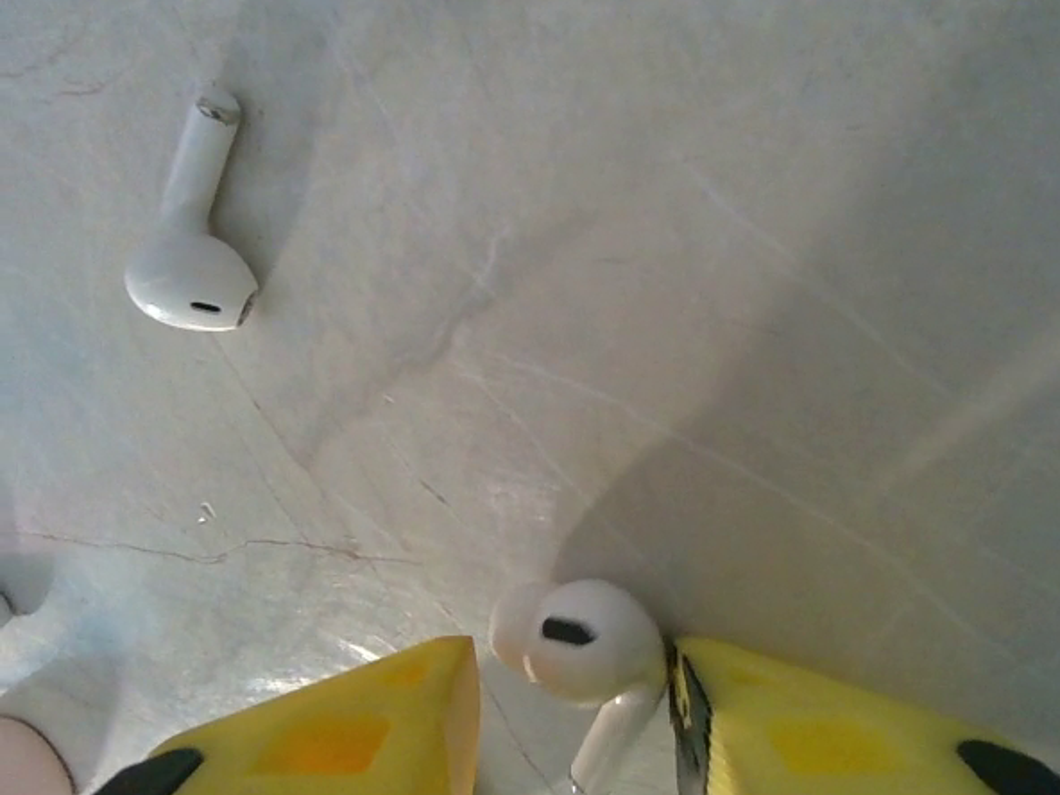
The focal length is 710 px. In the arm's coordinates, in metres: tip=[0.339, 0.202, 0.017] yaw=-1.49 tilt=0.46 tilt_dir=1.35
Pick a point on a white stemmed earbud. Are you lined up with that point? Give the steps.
White stemmed earbud: at (577, 641)
Where the gripper would land: (575, 674)
Error right in the image ≈ 0.000 m
Error up in the image ≈ 0.006 m
Image right, in the arm's axes = (cos(yaw), sin(yaw)) = (cos(-1.49), sin(-1.49)) = (0.081, -0.997)
Image up, in the arm's axes = (-sin(yaw), cos(yaw)) = (0.997, 0.081)
Move = error right × image right + error up × image up = 0.000 × (0.081, -0.997) + 0.006 × (0.997, 0.081) = (0.006, 0.000) m
Target = tip + move = (0.339, 0.202) + (0.006, 0.000) = (0.345, 0.202) m
Length of the move = √(0.006² + 0.000²) = 0.006 m
Lined up (within 0.02 m)? 0.006 < 0.02, so yes
